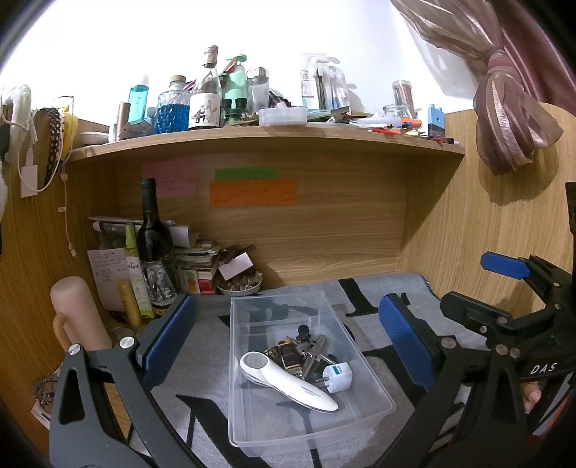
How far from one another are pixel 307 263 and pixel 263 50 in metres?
0.589

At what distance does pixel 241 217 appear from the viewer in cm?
52.2

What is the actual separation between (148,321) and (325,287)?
0.425 m

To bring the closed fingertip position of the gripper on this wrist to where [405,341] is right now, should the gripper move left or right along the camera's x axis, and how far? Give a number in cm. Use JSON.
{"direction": "right", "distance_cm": 5.2}

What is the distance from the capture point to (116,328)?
33.6 centimetres

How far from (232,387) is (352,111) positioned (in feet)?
2.088

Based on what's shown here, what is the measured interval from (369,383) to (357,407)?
0.057 m

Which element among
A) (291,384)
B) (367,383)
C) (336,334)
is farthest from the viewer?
(336,334)

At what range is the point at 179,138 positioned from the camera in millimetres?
263

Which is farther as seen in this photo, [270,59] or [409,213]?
[409,213]

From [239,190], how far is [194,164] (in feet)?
0.417

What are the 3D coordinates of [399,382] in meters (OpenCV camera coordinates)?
(0.168, 0.225, 0.246)

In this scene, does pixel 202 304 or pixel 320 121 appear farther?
pixel 202 304

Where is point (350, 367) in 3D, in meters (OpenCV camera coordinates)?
(0.086, 0.186, 0.257)

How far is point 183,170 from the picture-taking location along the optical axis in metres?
0.467

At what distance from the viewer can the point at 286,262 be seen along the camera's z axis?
56.9 cm

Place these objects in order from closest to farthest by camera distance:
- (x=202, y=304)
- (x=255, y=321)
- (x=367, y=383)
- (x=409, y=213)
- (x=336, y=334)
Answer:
(x=367, y=383) < (x=336, y=334) < (x=255, y=321) < (x=202, y=304) < (x=409, y=213)

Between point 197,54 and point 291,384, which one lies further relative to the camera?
point 197,54

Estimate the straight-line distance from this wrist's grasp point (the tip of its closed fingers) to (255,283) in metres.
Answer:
0.376

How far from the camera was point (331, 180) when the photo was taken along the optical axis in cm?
53.0

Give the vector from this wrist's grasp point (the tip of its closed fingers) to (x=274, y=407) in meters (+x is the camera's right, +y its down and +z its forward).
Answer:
(-0.018, 0.196, 0.096)

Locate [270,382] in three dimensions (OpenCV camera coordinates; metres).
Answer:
(-0.024, 0.200, 0.246)

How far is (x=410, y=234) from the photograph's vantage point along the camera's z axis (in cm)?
56.2

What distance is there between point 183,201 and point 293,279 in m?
0.349

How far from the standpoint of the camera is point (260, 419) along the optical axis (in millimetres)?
206

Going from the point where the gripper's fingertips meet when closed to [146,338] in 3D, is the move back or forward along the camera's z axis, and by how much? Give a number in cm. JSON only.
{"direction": "back", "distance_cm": 6.2}

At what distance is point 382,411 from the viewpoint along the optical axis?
0.565ft
